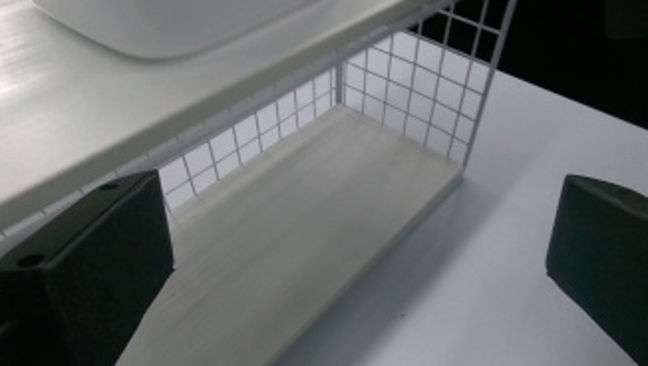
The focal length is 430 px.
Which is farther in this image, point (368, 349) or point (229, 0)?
point (368, 349)

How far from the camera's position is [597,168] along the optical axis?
1.355ft

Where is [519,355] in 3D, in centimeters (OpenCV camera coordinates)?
(13.2, 11.5, 28.1)

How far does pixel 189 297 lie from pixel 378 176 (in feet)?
0.61

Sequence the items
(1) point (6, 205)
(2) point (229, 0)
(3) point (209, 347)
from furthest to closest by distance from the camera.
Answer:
(3) point (209, 347) > (2) point (229, 0) > (1) point (6, 205)

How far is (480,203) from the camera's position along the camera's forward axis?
38.0cm

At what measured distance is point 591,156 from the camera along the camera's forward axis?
16.69 inches

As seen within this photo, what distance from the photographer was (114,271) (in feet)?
0.24

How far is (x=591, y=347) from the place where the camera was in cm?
28.5

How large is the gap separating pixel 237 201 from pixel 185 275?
0.256ft

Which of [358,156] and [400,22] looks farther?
[358,156]

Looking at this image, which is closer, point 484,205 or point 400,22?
point 400,22

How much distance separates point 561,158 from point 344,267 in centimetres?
25.7

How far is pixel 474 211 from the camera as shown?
0.37 meters

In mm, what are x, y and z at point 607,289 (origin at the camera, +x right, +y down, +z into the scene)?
(51, 19, 75)

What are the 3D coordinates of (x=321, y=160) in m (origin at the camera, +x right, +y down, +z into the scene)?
(-0.003, -0.021, 0.402)

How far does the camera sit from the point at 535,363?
0.28m

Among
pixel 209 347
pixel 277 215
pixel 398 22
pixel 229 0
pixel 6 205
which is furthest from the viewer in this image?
pixel 277 215

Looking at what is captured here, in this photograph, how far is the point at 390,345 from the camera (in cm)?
28.8

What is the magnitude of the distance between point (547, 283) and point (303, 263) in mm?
186

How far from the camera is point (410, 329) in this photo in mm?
296

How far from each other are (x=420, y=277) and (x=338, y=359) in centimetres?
9.0

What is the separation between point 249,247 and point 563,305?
23.7cm
